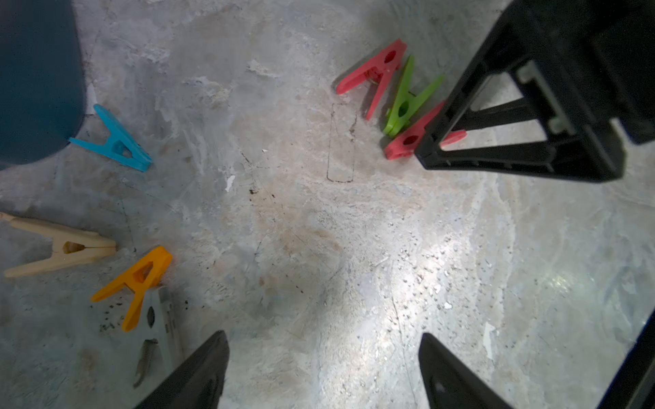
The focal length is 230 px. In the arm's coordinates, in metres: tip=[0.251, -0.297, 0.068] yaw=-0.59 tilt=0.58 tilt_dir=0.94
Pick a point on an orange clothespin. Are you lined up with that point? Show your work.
Orange clothespin: at (158, 259)
Where the gripper would land: (321, 298)
Error right in the picture ≈ -0.102 m
Error up in the picture ≈ 0.025 m
Picture right, in the arm's axes = (cos(yaw), sin(yaw)) = (cos(-0.59), sin(-0.59)) = (0.831, -0.556)
Picture up, in the arm's axes = (-sin(yaw), cos(yaw)) = (0.556, 0.831)
Move = error right × picture right + error up × picture up = -0.102 × (0.831, -0.556) + 0.025 × (0.556, 0.831) = (-0.071, 0.077) m
New position = tip + move = (0.251, -0.297) + (-0.071, 0.077) = (0.180, -0.220) m
Distance to move = √((-0.071)² + 0.077²) = 0.105 m
Lined up (within 0.02 m)? 0.105 ≥ 0.02, so no
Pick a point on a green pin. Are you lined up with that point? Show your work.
Green pin: at (408, 103)
Where the gripper would land: (321, 298)
Error right in the picture ≈ 0.061 m
Error up in the picture ≈ 0.125 m
Picture right, in the arm's axes = (cos(yaw), sin(yaw)) = (cos(-0.59), sin(-0.59)) = (0.831, -0.556)
Picture up, in the arm's axes = (-sin(yaw), cos(yaw)) = (0.556, 0.831)
Move = error right × picture right + error up × picture up = 0.061 × (0.831, -0.556) + 0.125 × (0.556, 0.831) = (0.120, 0.070) m
New position = tip + move = (0.251, -0.297) + (0.120, 0.070) = (0.371, -0.227) m
Distance to move = √(0.120² + 0.070²) = 0.139 m
Lined up (within 0.02 m)? 0.139 ≥ 0.02, so no
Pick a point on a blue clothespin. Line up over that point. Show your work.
Blue clothespin: at (121, 141)
Where the gripper would land: (321, 298)
Error right in the picture ≈ -0.129 m
Error up in the picture ≈ 0.097 m
Picture right, in the arm's axes = (cos(yaw), sin(yaw)) = (cos(-0.59), sin(-0.59)) = (0.831, -0.556)
Picture up, in the arm's axes = (-sin(yaw), cos(yaw)) = (0.556, 0.831)
Move = error right × picture right + error up × picture up = -0.129 × (0.831, -0.556) + 0.097 × (0.556, 0.831) = (-0.053, 0.152) m
New position = tip + move = (0.251, -0.297) + (-0.053, 0.152) = (0.198, -0.145) m
Distance to move = √((-0.053)² + 0.152²) = 0.161 m
Lined up already (within 0.02 m)? 0.161 ≥ 0.02, so no
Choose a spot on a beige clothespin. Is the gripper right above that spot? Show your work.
Beige clothespin: at (78, 246)
Where the gripper would land: (321, 298)
Error right in the picture ≈ -0.151 m
Error up in the picture ≈ 0.034 m
Picture right, in the arm's axes = (cos(yaw), sin(yaw)) = (cos(-0.59), sin(-0.59)) = (0.831, -0.556)
Picture up, in the arm's axes = (-sin(yaw), cos(yaw)) = (0.556, 0.831)
Move = error right × picture right + error up × picture up = -0.151 × (0.831, -0.556) + 0.034 × (0.556, 0.831) = (-0.107, 0.112) m
New position = tip + move = (0.251, -0.297) + (-0.107, 0.112) = (0.144, -0.185) m
Distance to move = √((-0.107)² + 0.112²) = 0.155 m
Lined up (within 0.02 m)? 0.155 ≥ 0.02, so no
